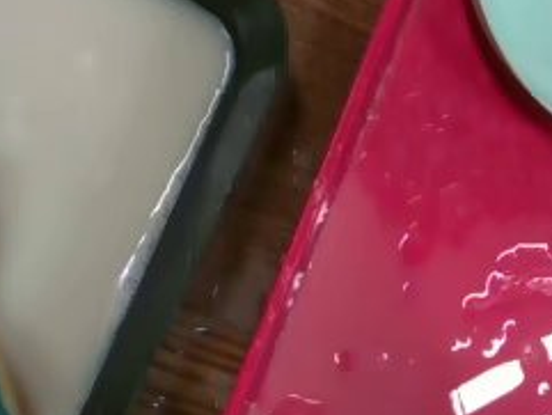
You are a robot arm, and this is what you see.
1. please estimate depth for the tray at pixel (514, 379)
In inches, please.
12.2 inches
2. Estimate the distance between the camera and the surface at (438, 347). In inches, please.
11.7 inches
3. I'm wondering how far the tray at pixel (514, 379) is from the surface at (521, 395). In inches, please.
0.3 inches
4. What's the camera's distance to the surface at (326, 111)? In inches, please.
11.0 inches
